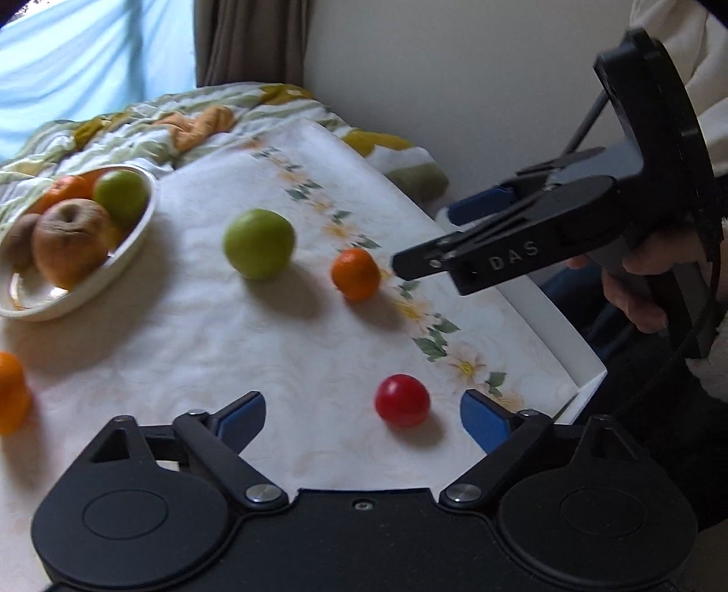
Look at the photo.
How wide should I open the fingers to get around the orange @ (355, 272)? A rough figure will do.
About 3 cm

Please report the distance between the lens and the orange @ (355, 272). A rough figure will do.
About 22 cm

